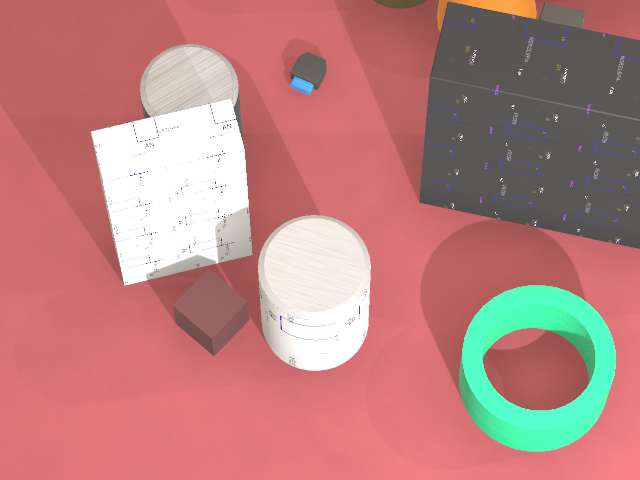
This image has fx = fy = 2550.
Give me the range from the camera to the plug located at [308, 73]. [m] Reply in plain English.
The distance between the camera and the plug located at [308, 73] comes out to 1.83m.

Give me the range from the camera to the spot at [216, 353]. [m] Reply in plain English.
The camera sees the spot at [216, 353] at a depth of 1.76m.

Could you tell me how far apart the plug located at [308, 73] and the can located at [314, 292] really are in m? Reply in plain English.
The distance from the plug located at [308, 73] to the can located at [314, 292] is 0.23m.

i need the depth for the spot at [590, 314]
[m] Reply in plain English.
From the lens, the spot at [590, 314] is about 1.72m away.

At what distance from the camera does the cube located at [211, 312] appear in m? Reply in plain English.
The camera sees the cube located at [211, 312] at a depth of 1.74m.

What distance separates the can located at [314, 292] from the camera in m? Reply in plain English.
The camera is separated from the can located at [314, 292] by 1.66m.

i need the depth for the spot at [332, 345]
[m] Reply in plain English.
The spot at [332, 345] lies at roughly 1.71m from the camera.

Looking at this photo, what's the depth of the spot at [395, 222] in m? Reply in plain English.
Seen from the camera, the spot at [395, 222] lies at a depth of 1.80m.

